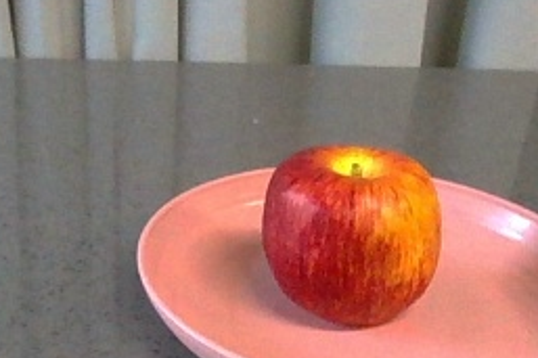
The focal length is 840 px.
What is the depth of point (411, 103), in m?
0.640
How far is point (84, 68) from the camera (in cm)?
69.5
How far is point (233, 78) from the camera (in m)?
0.679
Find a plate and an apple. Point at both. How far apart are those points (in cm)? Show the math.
Plate: at (488, 342), depth ≈ 33.3 cm
Apple: at (352, 237), depth ≈ 30.9 cm
Offset in the image plane ≈ 7.2 cm
Depth offset = 33.3 − 30.9 = 2.4 cm
Total distance = √(offset in the image plane² + depth offset²) = √(7.2² + 2.4²) = 7.6 cm
